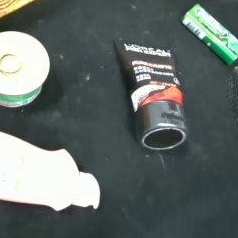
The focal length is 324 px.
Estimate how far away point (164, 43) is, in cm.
38.7
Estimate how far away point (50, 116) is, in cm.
31.7
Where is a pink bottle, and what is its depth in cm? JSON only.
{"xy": [30, 179], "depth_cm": 26.0}
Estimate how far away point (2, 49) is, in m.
0.295
